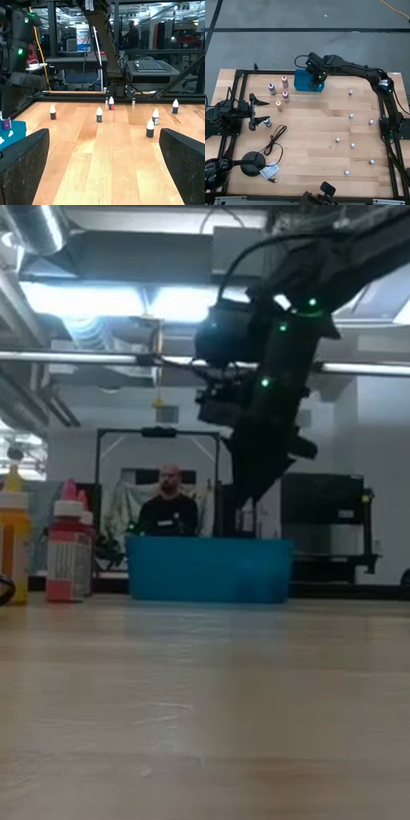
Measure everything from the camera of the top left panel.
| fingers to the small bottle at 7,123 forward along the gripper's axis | 25.5cm |
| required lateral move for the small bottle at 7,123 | left |
